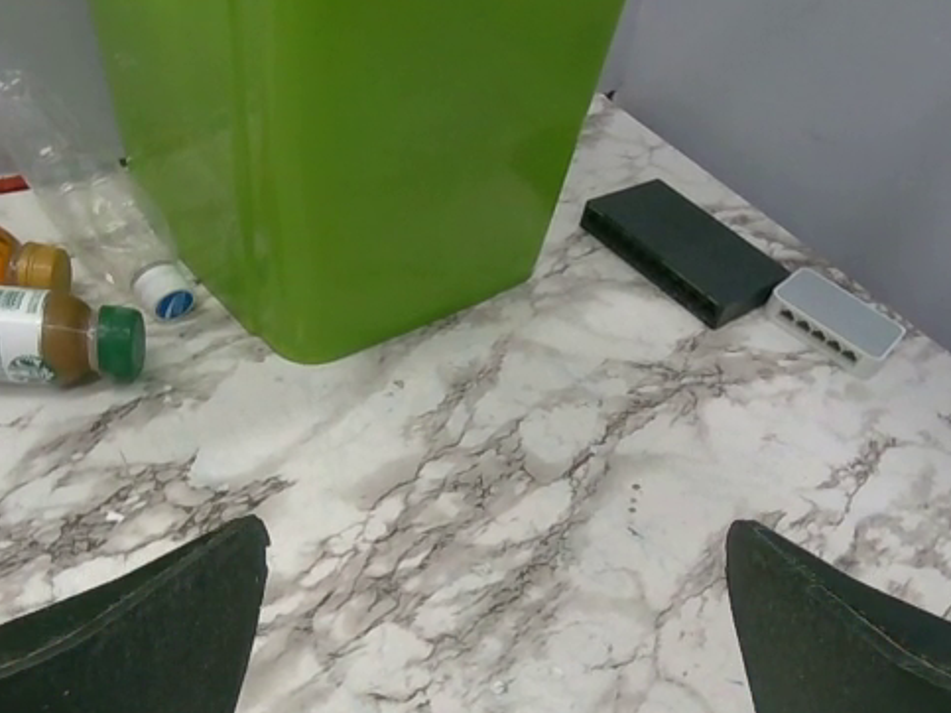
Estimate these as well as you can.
If the wrist rolled 180 degrees so the camera is upside down, would the white cap at column 162, row 288 show up to the left or right of the marble? right
From the camera's view, is the claim 'the marble is not right of the white cap at column 162, row 288' mistaken? yes
